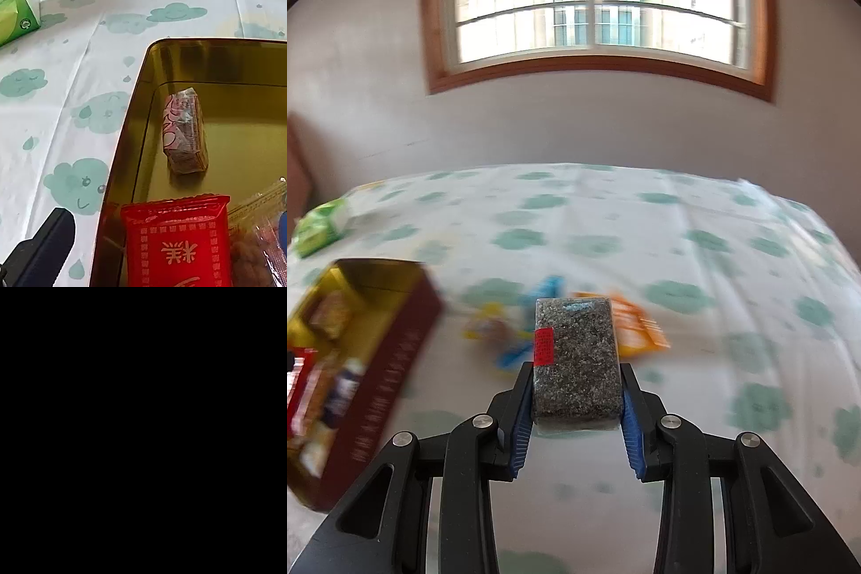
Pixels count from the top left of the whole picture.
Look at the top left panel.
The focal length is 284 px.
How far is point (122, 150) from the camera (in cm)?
15.8
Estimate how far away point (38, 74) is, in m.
0.28
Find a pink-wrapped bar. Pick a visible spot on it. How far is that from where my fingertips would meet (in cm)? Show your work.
Where the fingertips would meet: pixel (176, 208), depth ~ 13.1 cm
Pink-wrapped bar: pixel (184, 131), depth ~ 17.6 cm
Ahead = object depth - fingertip depth = 17.6 - 13.1 = 4.5 cm
Right of the fingertips ~ 0.5 cm
Down from the fingertips ~ -3.7 cm
Straight-line distance = sqrt(ahead**2 + right**2 + down**2) = sqrt(4.5**2 + 0.5**2 + (-3.7)**2) = 5.8 cm
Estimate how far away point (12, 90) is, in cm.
26.6
